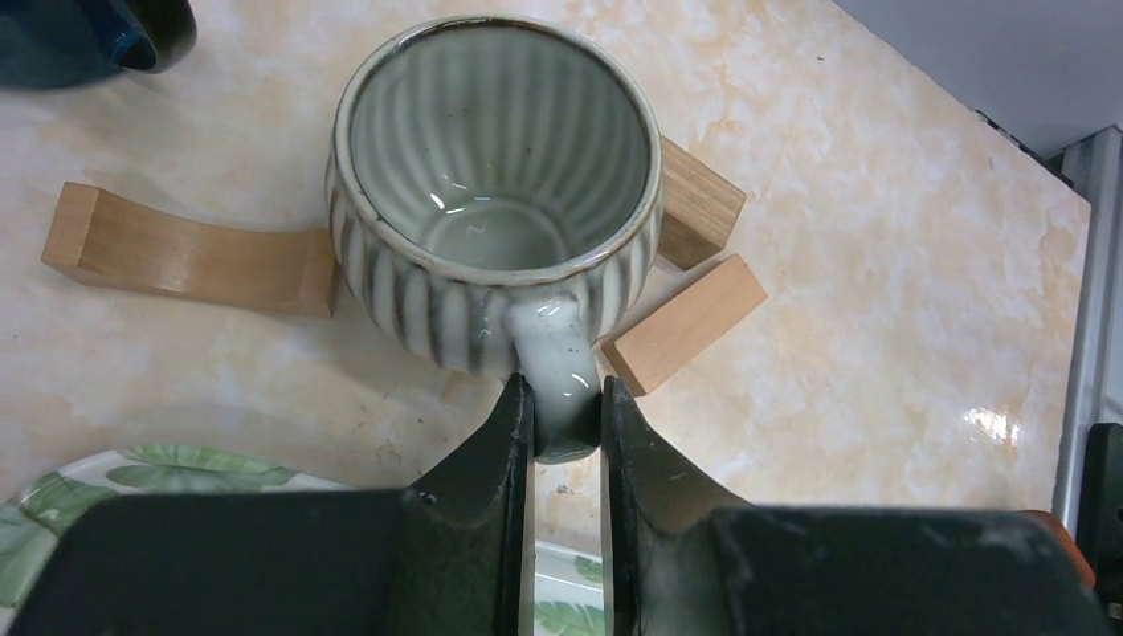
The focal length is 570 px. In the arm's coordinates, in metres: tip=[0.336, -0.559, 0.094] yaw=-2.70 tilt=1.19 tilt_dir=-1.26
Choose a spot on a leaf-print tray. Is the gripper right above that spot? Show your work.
Leaf-print tray: pixel (162, 467)
Going straight down, the gripper lands at: (570, 392)
Offset right in the image ≈ -0.107 m
Offset up in the image ≈ -0.018 m
Image right, in the arm's axes = (cos(yaw), sin(yaw)) = (cos(-2.70), sin(-2.70)) = (-0.904, -0.427)
Image up, in the arm's axes = (-sin(yaw), cos(yaw)) = (0.427, -0.904)
Move = offset right × image right + offset up × image up = -0.107 × (-0.904, -0.427) + (-0.018) × (0.427, -0.904) = (0.089, 0.062) m
Target = tip + move = (0.336, -0.559) + (0.089, 0.062) = (0.425, -0.497) m
Distance to move = √(0.089² + 0.062²) = 0.108 m
Lined up (within 0.02 m)? 0.108 ≥ 0.02, so no
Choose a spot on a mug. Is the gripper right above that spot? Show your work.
Mug: pixel (493, 188)
Going straight down, the gripper lands at: (570, 392)
Offset right in the image ≈ -0.017 m
Offset up in the image ≈ 0.076 m
Image right, in the arm's axes = (cos(yaw), sin(yaw)) = (cos(-2.70), sin(-2.70)) = (-0.904, -0.427)
Image up, in the arm's axes = (-sin(yaw), cos(yaw)) = (0.427, -0.904)
Move = offset right × image right + offset up × image up = -0.017 × (-0.904, -0.427) + 0.076 × (0.427, -0.904) = (0.048, -0.061) m
Target = tip + move = (0.336, -0.559) + (0.048, -0.061) = (0.384, -0.620) m
Distance to move = √(0.048² + (-0.061)²) = 0.078 m
Lined up (within 0.02 m)? 0.078 ≥ 0.02, so no
